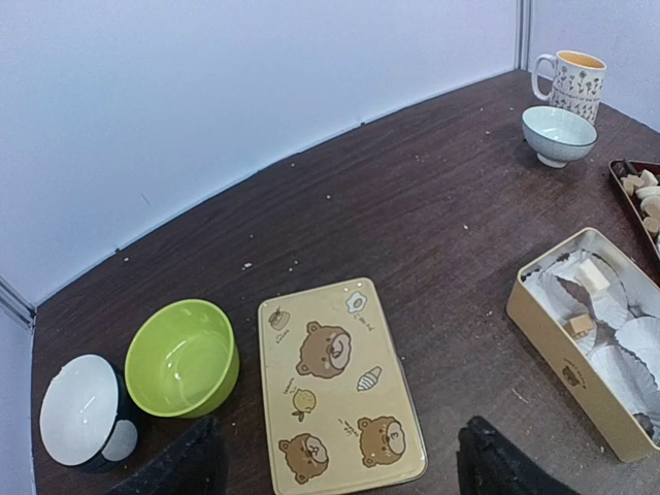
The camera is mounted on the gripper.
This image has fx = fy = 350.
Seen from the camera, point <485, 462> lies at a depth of 7.4 centimetres.
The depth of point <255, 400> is 28.3 centimetres.
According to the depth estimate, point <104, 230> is 45.8 centimetres from the camera.
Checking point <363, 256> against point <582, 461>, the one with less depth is point <582, 461>.
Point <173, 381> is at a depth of 29.5 centimetres.
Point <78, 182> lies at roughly 39.5 centimetres from the camera.
